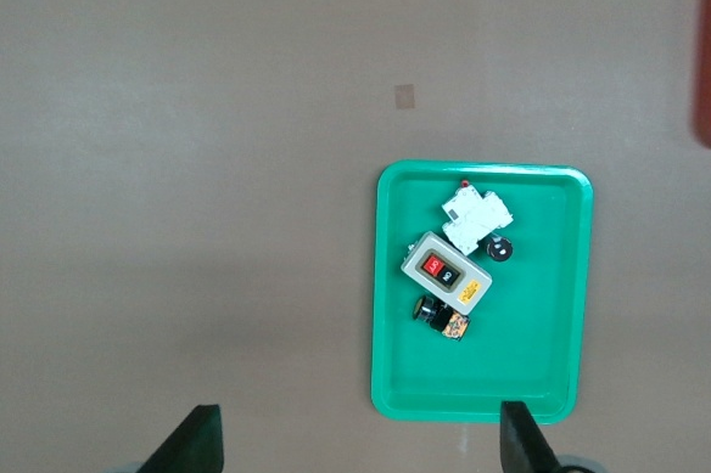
Question: Quick one: fingertip distance to the green tray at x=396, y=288? Use millimetres. Digits only.
Answer: 442

